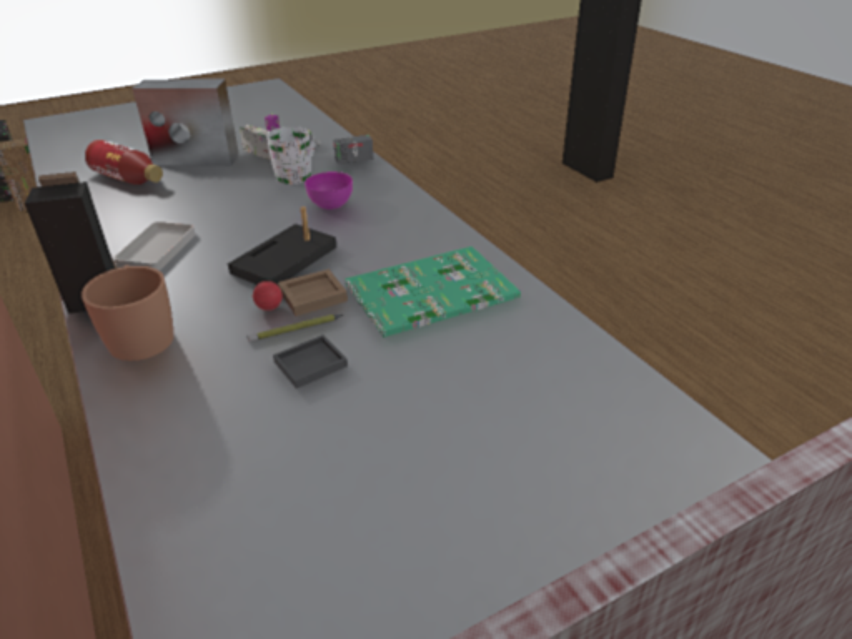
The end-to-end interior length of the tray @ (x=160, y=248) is 122mm.
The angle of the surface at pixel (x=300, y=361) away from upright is 88 degrees.
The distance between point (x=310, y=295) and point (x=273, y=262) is 98mm.
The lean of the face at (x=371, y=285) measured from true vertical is 90 degrees.
